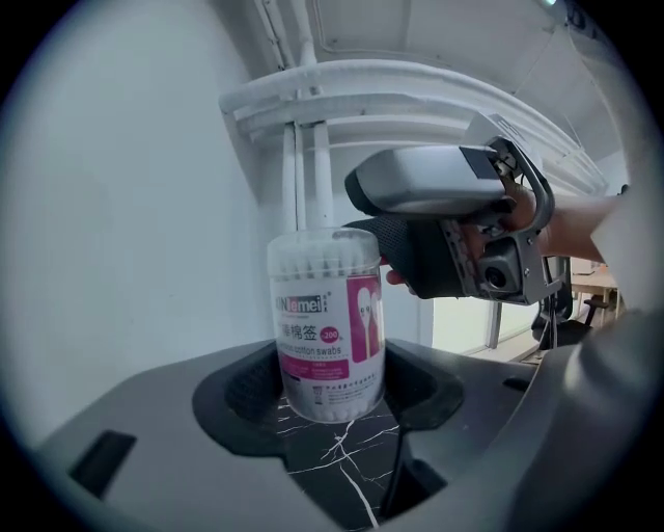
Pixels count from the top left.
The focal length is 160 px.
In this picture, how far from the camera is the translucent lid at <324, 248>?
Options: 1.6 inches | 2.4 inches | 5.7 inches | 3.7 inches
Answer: 2.4 inches
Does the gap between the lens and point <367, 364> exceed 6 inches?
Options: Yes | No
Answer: No
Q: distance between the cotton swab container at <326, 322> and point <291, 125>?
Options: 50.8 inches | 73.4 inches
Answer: 50.8 inches
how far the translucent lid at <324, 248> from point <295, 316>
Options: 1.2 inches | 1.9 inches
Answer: 1.2 inches
